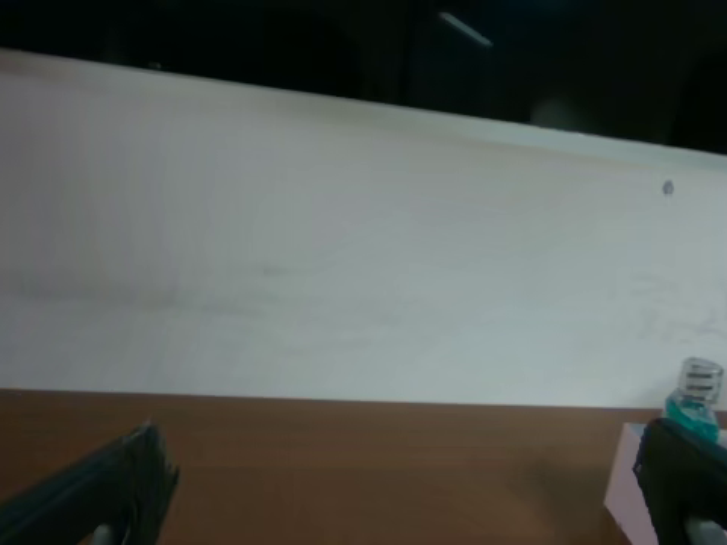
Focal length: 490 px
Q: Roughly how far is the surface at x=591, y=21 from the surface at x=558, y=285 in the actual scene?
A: Approximately 35 cm.
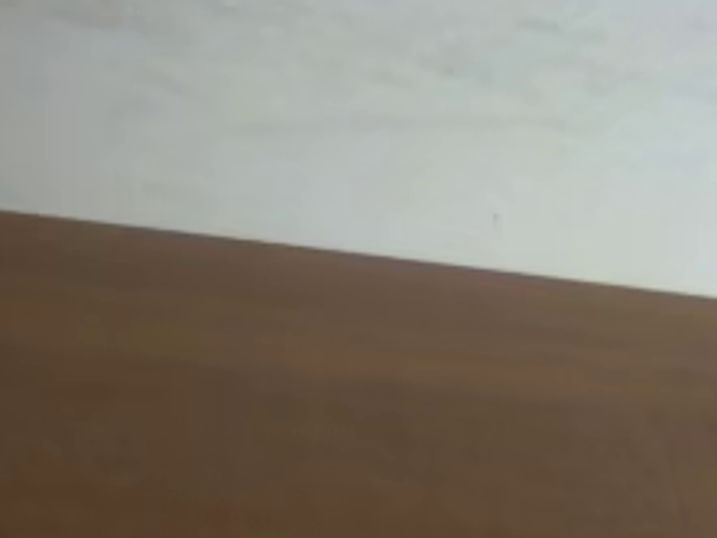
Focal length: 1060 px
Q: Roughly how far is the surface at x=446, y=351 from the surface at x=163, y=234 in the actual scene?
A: Approximately 19 cm.
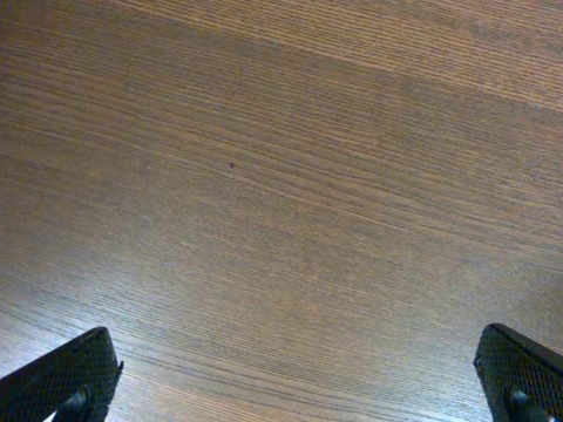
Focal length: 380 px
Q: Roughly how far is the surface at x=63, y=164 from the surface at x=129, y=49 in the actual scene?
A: Approximately 10 cm.
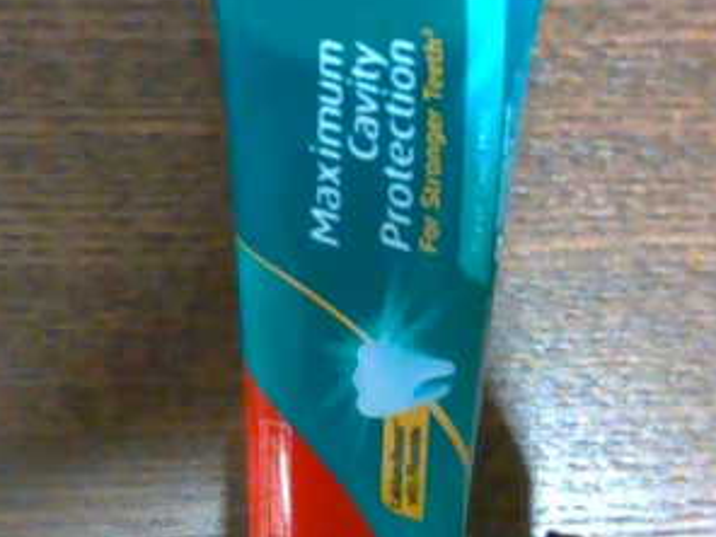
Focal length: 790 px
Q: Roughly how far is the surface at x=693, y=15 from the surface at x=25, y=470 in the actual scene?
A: Approximately 9 cm.
